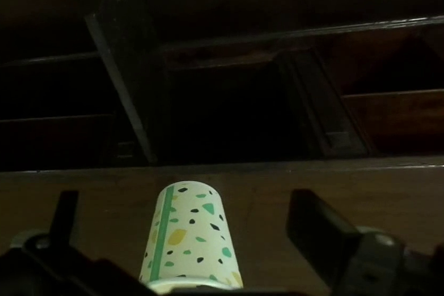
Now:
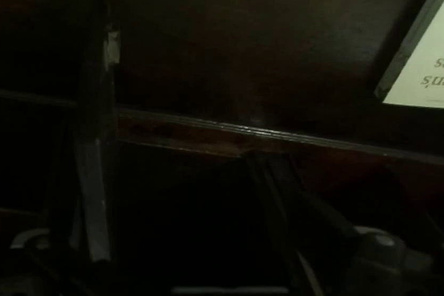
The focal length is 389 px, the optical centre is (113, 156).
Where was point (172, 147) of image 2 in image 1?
[213, 65]
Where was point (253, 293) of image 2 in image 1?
on the gripper
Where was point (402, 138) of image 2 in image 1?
[423, 6]
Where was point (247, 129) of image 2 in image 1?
[272, 35]
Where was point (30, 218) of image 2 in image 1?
[107, 116]
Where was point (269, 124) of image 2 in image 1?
[290, 26]
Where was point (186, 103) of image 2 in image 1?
[214, 27]
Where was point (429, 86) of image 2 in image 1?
out of view
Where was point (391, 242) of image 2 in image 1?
on the gripper
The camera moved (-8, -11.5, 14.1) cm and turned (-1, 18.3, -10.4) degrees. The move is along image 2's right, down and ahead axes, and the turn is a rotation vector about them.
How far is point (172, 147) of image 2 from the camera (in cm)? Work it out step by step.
In image 1: (213, 65)
Lens distortion: small
With the camera's turn undone = (213, 65) rotated by (1, -18.3, 10.4) degrees = (102, 69)
Parallax in y = 69 - 147 = -78 px
Pixels from centre = 69 - 156 = -87 px
Depth = (focal length * move down - pixels from centre * move ahead) / parallax = (389 * (-11.5) - (-87) * 14.1) / (-78) = (-4473.5 - (-1226.7)) / (-78) = -3246.8 / (-78) = 41.6 cm
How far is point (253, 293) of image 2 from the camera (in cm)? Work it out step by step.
In image 1: it moves with the camera, so can't triangulate
Depth by eye ≈ 9.7 cm
